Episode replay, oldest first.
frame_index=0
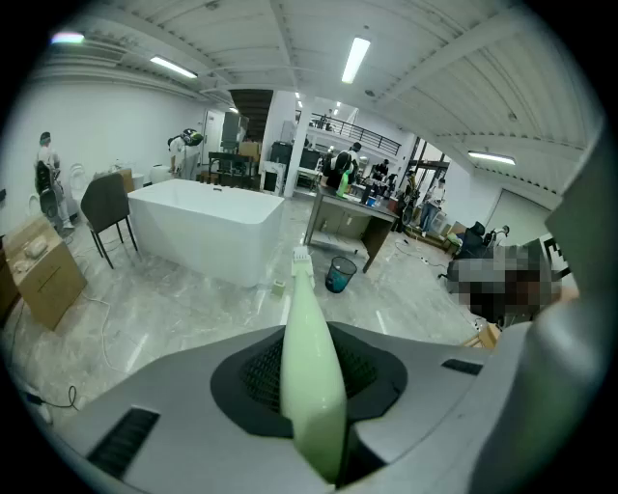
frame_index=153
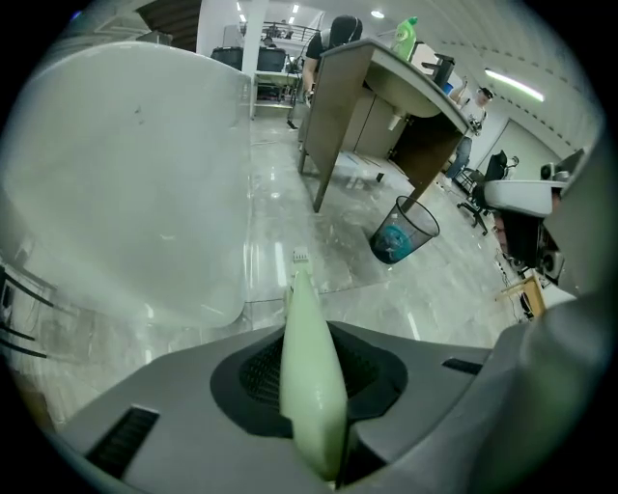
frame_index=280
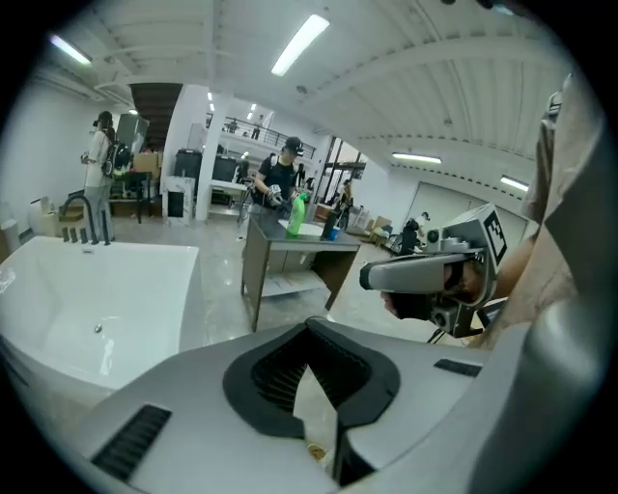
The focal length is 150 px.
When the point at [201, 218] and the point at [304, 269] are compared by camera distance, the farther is the point at [201, 218].
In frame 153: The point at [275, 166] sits 0.97 meters from the camera.
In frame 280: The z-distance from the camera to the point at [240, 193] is 2.54 meters.
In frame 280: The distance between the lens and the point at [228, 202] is 2.80 meters.
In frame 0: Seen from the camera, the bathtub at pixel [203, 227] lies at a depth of 0.84 meters.
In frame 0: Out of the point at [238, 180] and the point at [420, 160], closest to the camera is the point at [238, 180].
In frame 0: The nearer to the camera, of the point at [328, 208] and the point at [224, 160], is the point at [328, 208].
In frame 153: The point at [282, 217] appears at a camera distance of 0.70 meters.
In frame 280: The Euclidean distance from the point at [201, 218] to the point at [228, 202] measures 0.66 meters.
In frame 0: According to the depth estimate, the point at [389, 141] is 6.22 meters from the camera.
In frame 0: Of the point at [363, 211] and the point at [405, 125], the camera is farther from the point at [405, 125].
